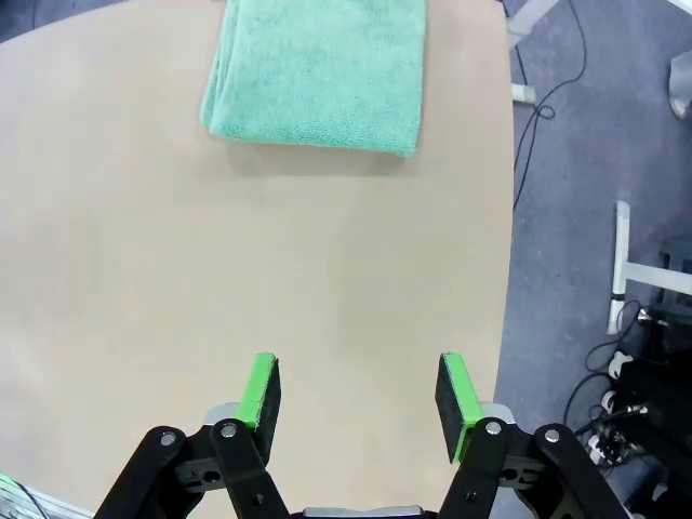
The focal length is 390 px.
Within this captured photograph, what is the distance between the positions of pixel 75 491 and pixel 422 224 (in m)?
0.52

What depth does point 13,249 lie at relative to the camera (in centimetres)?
31.8

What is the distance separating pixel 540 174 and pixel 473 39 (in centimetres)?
103.7

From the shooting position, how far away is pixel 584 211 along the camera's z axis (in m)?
1.21

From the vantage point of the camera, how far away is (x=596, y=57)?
1.15 metres

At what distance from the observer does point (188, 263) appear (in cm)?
32.4

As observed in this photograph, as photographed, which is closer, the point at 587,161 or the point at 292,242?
the point at 292,242

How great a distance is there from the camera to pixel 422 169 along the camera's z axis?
321mm

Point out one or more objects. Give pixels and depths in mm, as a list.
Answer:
- folded green towel (319, 70): 291 mm

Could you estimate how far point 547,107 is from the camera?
1.17 metres

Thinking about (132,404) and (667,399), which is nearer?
(132,404)

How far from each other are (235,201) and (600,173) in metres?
1.37

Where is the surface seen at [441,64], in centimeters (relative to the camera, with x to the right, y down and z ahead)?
(8.3, -17.9, 31.2)

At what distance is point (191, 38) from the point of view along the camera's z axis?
0.998ft

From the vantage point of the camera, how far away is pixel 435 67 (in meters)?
0.31

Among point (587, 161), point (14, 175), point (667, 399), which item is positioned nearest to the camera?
point (14, 175)

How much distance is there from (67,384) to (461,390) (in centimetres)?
41.1

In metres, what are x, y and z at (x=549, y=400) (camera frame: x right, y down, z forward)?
(0.758, 0.506, 1.284)
